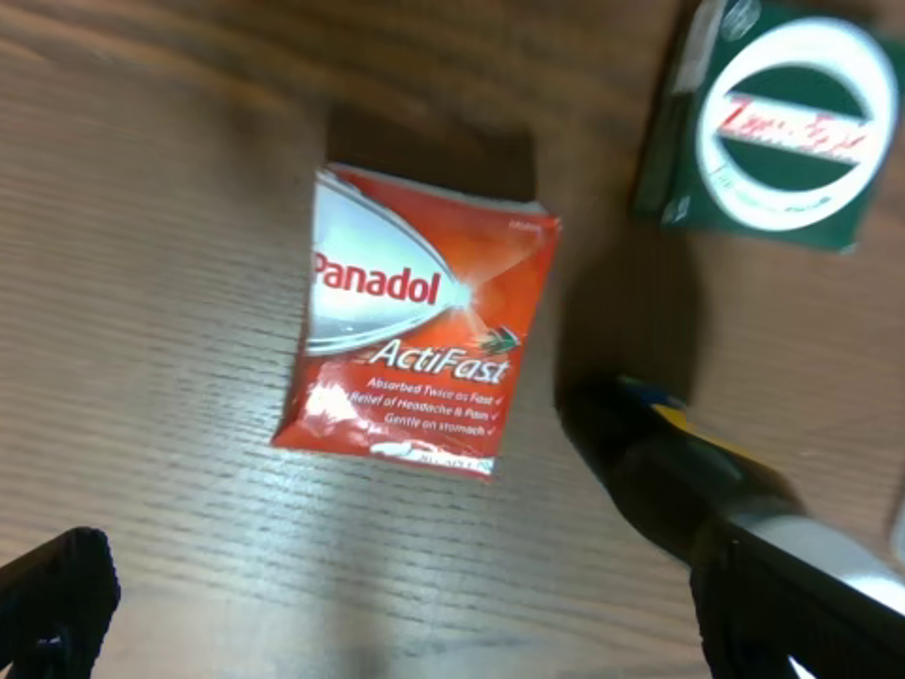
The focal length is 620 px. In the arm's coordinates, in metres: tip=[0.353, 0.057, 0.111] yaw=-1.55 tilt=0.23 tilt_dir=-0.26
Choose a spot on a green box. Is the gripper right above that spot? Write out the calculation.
Green box: at (775, 121)
Where the gripper would land: (367, 386)
Offset right in the picture ≈ 0.120 m
Offset up in the picture ≈ 0.077 m
Picture right, in the arm's axes = (cos(yaw), sin(yaw)) = (cos(-1.55), sin(-1.55)) = (0.021, -1.000)
Picture up, in the arm's axes = (-sin(yaw), cos(yaw)) = (1.000, 0.021)
Move = offset right × picture right + offset up × picture up = 0.120 × (0.021, -1.000) + 0.077 × (1.000, 0.021) = (0.080, -0.118) m
Goal = tip + move = (0.353, 0.057) + (0.080, -0.118) = (0.433, -0.061) m
Length of the move = √(0.080² + (-0.118)²) = 0.143 m
Lined up (within 0.02 m)? 0.143 ≥ 0.02, so no
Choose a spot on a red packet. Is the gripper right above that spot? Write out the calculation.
Red packet: at (432, 255)
Where the gripper would land: (367, 386)
Offset right in the picture ≈ 0.018 m
Offset up in the picture ≈ 0.038 m
Picture right, in the arm's axes = (cos(yaw), sin(yaw)) = (cos(-1.55), sin(-1.55)) = (0.021, -1.000)
Picture up, in the arm's axes = (-sin(yaw), cos(yaw)) = (1.000, 0.021)
Move = offset right × picture right + offset up × picture up = 0.018 × (0.021, -1.000) + 0.038 × (1.000, 0.021) = (0.038, -0.017) m
Goal = tip + move = (0.353, 0.057) + (0.038, -0.017) = (0.391, 0.040) m
Length of the move = √(0.038² + (-0.017)²) = 0.042 m
Lined up (within 0.02 m)? 0.042 ≥ 0.02, so no
